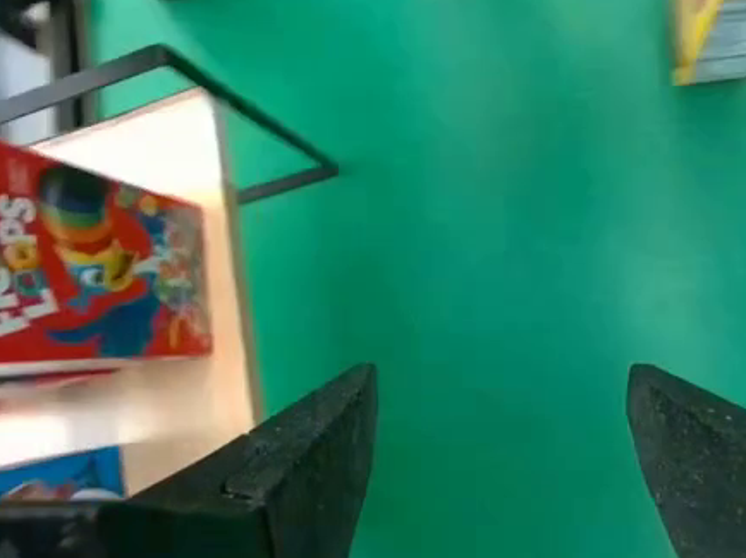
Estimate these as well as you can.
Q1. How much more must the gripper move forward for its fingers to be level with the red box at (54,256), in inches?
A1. 3.3 inches

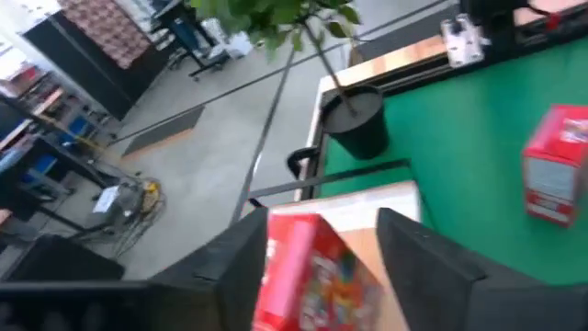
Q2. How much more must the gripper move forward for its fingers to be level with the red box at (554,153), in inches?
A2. 6.7 inches

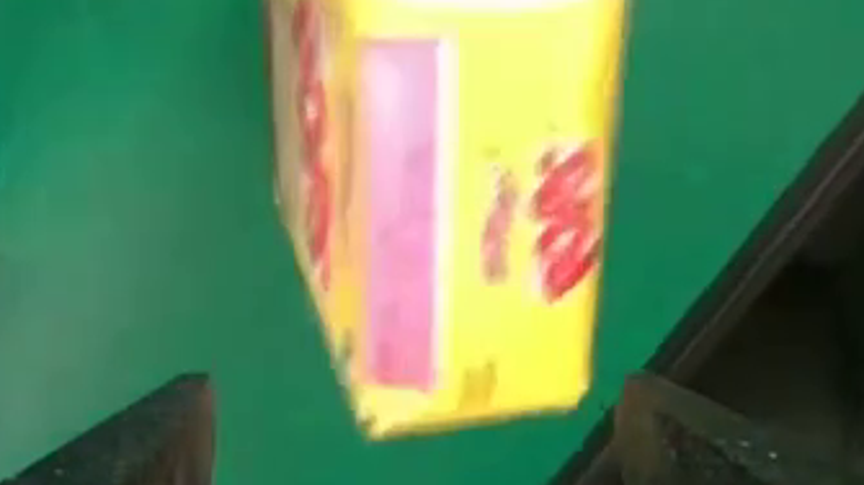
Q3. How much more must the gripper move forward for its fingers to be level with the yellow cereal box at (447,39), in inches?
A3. 0.7 inches

